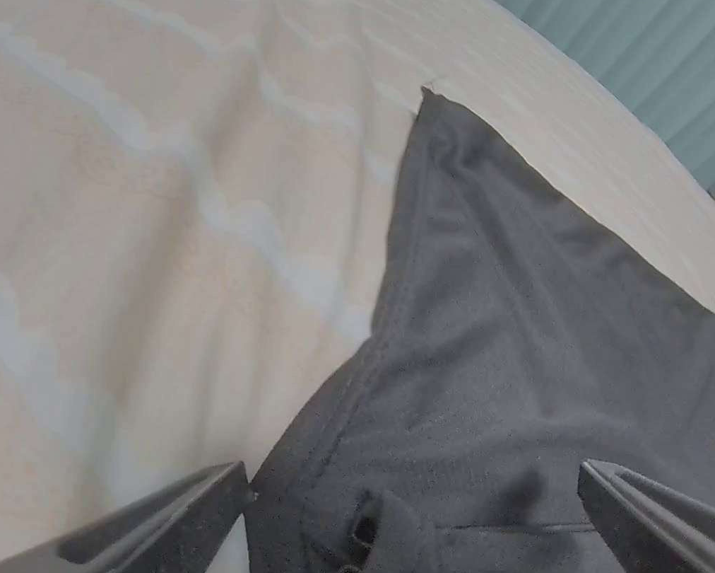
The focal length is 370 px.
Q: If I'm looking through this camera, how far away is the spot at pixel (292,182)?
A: about 14.0 centimeters
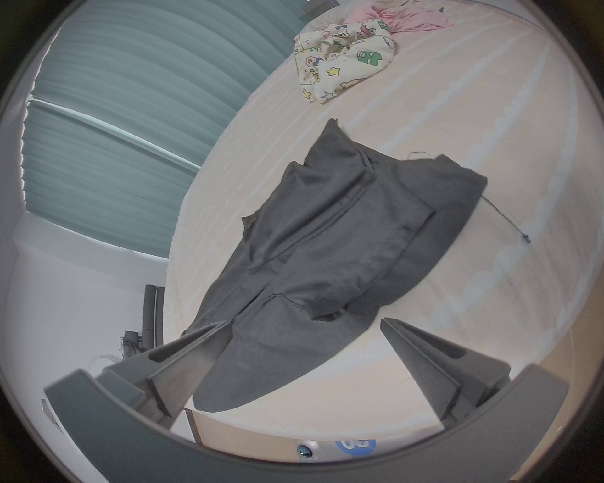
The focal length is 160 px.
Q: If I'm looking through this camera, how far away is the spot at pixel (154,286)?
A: about 167.2 centimeters
